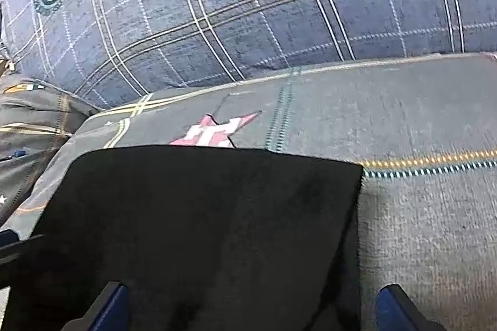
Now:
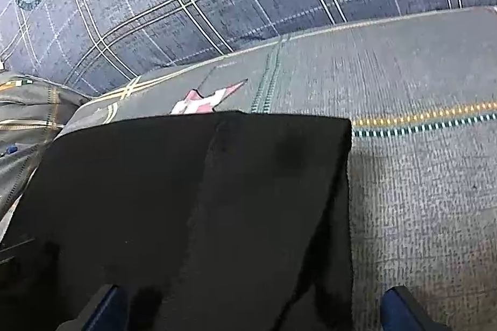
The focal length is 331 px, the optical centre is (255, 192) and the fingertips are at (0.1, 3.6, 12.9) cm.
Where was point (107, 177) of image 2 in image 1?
[137, 200]
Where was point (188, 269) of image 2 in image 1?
[218, 289]
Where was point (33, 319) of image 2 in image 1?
[47, 322]
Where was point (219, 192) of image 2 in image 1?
[248, 224]
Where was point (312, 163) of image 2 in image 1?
[330, 203]
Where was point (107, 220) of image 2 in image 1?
[138, 240]
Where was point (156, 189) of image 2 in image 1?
[187, 217]
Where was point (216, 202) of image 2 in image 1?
[245, 233]
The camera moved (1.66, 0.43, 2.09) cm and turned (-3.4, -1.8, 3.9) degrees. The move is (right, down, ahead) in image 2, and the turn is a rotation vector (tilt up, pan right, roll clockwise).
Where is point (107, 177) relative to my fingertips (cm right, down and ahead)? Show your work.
Same point in image 1: (137, 200)
Lens distortion: too large to triangulate
Depth by eye: about 15.8 cm
Right of the camera: about -7.6 cm
Down from the camera: about -0.8 cm
From the fingertips = (right, down, depth) - fingertips = (-7.6, -0.8, 15.8) - (0.1, 3.6, 12.9) = (-7.7, -4.4, 2.9) cm
Is that point where the fingertips would close? no
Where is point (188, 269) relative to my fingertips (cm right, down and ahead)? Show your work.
Same point in image 1: (218, 289)
Lens distortion: small
With the camera's turn undone = (218, 289) rotated by (3.4, 1.8, -3.9) degrees = (235, 270)
Disparity in x = 235 - 188 = 47 px
Pixels from centre = 235 - 255 = -20 px
Depth = (focal length * move right - pixels from centre * move ahead) / disparity = (331 * 1.66 - (-20) * 2.09) / 47 = (549.46 - (-41.8)) / 47 = 591.26 / 47 = 12.6 cm
Right of the camera = (x - centre x) * depth / focal length = (188 - 255) * 12.6 / 331 = -2.6 cm
Down from the camera = (y - centre y) * depth / focal length = (269 - 192) * 12.6 / 331 = 2.9 cm
From the fingertips = (right, down, depth) - fingertips = (-2.6, 2.9, 12.6) - (0.1, 3.6, 12.9) = (-2.7, -0.7, -0.3) cm
Is that point where the fingertips would close? maybe
